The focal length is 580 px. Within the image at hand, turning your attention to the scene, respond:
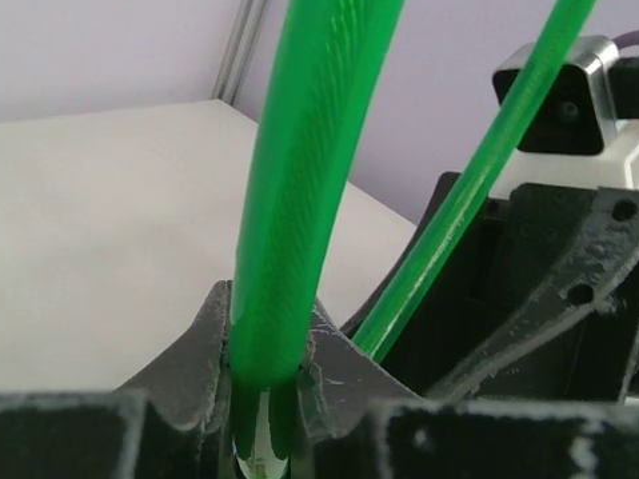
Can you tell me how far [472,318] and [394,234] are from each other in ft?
1.567

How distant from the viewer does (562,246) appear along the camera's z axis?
21.8cm

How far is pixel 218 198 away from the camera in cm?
62.2

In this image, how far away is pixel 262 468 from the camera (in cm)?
10.1

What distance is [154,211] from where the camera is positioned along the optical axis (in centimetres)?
55.2

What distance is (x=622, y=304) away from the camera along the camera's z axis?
19.1cm

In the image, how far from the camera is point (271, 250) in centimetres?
7.9

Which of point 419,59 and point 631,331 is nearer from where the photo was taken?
point 631,331

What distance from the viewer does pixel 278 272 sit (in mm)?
81

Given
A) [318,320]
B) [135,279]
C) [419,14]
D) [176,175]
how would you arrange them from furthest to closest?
1. [419,14]
2. [176,175]
3. [135,279]
4. [318,320]

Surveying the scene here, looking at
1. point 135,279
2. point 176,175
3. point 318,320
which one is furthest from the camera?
point 176,175

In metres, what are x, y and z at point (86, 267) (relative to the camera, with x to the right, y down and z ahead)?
(-0.189, 0.023, 0.450)

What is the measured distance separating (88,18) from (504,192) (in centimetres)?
55.0

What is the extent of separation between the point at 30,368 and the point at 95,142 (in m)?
0.332

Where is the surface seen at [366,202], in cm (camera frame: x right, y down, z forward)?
(5.9, -4.9, 75.9)

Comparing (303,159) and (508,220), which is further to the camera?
(508,220)

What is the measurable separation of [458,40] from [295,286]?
2.302 feet

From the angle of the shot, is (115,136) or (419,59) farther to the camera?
(419,59)

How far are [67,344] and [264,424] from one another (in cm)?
33.1

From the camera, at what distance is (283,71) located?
68mm

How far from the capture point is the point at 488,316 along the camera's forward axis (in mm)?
232

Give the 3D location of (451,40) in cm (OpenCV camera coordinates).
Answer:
(16.2, -24.7, 71.9)
